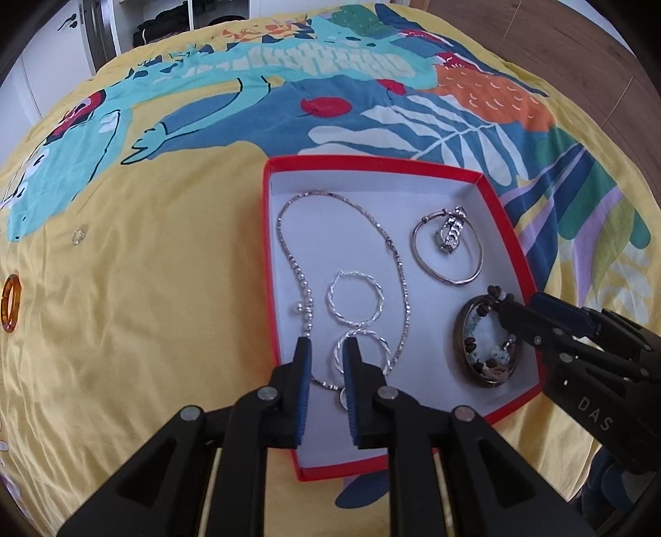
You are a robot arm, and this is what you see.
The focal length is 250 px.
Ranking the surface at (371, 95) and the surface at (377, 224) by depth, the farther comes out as the surface at (371, 95).
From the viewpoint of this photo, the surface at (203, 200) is 7.4 inches away.
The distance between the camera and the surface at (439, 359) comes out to 6.5 inches.
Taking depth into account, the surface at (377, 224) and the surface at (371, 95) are 8.9 inches apart.
